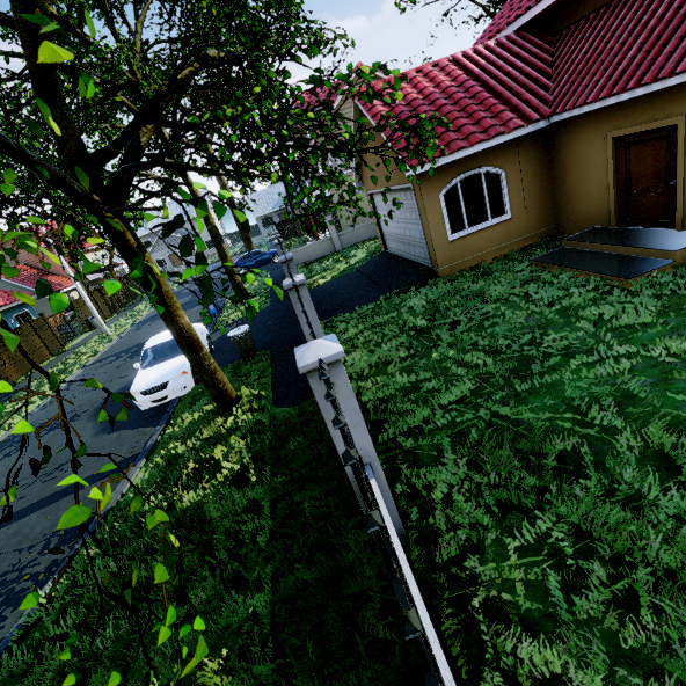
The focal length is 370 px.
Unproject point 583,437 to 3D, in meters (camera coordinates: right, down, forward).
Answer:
(3.08, 1.21, 4.82)

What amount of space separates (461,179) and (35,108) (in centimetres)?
1012

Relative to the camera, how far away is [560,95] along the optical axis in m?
9.73

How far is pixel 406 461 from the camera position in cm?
551

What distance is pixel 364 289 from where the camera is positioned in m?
13.5

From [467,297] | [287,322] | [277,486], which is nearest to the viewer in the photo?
[277,486]

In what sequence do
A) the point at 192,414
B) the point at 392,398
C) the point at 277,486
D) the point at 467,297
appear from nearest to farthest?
the point at 277,486
the point at 392,398
the point at 192,414
the point at 467,297

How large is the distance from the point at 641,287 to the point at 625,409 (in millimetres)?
3687

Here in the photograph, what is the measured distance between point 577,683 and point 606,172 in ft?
34.4

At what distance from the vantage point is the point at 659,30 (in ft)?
25.1

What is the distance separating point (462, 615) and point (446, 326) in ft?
18.6

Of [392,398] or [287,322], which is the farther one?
[287,322]

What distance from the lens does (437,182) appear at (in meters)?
10.4

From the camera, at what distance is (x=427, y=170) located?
10242mm

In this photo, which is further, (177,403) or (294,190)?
(177,403)

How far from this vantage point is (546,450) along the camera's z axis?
4.42 meters

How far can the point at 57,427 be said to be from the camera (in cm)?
1156

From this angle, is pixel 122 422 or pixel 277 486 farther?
pixel 122 422

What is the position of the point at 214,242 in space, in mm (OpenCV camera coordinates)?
(-6369, -4973, 18264)

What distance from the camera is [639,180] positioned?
8613 mm

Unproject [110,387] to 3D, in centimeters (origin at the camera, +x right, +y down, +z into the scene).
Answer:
(-859, 165, 1350)

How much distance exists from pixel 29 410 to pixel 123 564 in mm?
12559

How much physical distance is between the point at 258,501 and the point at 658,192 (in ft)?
33.9
